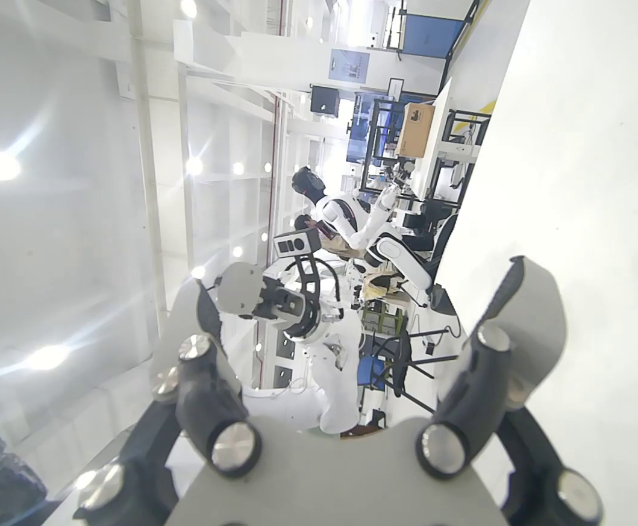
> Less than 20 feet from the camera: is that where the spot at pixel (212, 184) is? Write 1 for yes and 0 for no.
1
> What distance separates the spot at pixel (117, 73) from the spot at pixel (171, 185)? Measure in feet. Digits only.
4
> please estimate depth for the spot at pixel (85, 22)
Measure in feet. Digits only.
10
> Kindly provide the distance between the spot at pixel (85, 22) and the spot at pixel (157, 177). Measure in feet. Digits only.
5
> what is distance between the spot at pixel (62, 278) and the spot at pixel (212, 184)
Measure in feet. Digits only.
6
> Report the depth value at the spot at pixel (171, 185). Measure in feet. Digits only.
12
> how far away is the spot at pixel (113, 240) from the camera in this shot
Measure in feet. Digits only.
12
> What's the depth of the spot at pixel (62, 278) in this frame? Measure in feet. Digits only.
11
